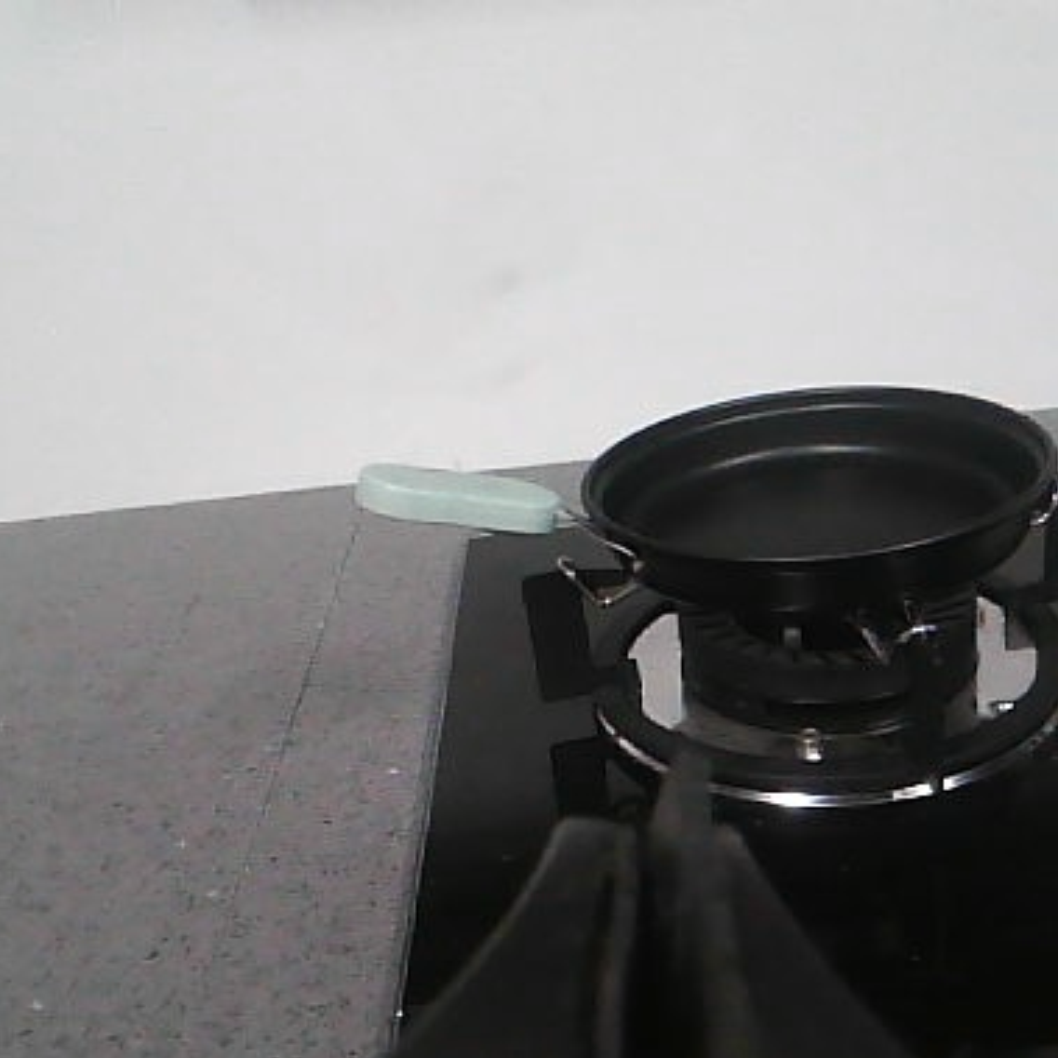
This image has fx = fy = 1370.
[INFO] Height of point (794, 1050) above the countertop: 209 mm
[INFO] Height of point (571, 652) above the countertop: 35 mm
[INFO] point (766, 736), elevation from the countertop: 16 mm
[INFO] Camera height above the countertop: 269 mm
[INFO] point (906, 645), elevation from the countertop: 50 mm
